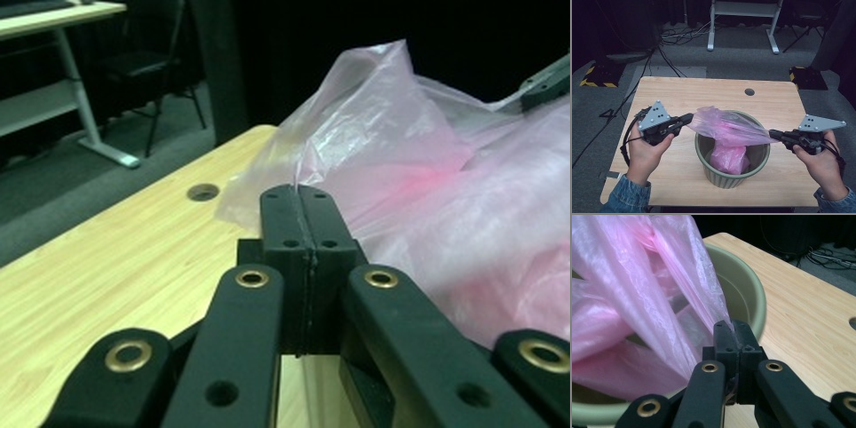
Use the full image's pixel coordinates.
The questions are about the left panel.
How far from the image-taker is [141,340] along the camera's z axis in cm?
6.1

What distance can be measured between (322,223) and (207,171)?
1.822 ft

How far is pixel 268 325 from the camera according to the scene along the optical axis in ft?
0.210

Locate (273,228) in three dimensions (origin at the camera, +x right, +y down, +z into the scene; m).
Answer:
(-0.003, 0.004, 0.096)

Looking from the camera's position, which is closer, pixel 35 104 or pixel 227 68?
pixel 227 68

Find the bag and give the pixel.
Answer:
(452, 187)

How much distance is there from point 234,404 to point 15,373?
1.321 ft

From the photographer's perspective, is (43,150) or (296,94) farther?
(43,150)

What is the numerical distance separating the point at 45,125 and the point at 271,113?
1.281 metres

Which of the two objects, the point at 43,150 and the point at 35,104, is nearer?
the point at 35,104

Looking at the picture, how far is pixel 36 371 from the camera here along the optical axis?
34.5 cm

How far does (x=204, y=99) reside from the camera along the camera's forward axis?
2.488m

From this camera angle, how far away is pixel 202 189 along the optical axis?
590 millimetres

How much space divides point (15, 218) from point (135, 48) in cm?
116.1

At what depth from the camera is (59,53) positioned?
1.774 meters

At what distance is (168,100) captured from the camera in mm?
2602

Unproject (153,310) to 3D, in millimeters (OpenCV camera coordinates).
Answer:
(-139, 103, 402)

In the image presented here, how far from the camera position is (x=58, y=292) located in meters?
0.421
